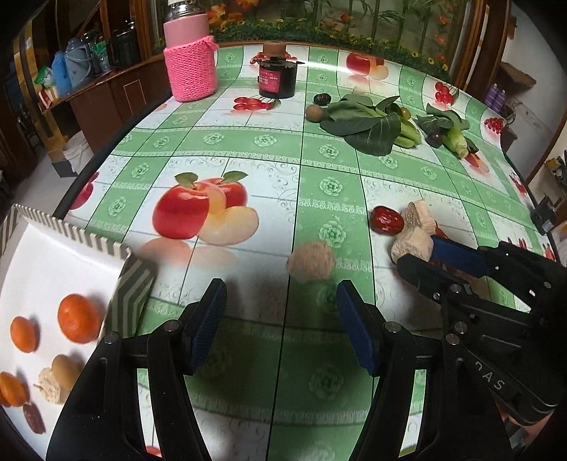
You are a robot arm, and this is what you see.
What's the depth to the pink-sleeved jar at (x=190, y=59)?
Approx. 21.9cm
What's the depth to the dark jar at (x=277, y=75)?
Approx. 25.3cm
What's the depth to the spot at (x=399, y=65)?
Approx. 30.1cm
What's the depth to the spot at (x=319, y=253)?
Approx. 12.5cm
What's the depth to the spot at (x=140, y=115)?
Approx. 25.5cm
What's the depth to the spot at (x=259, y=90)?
Approx. 29.0cm
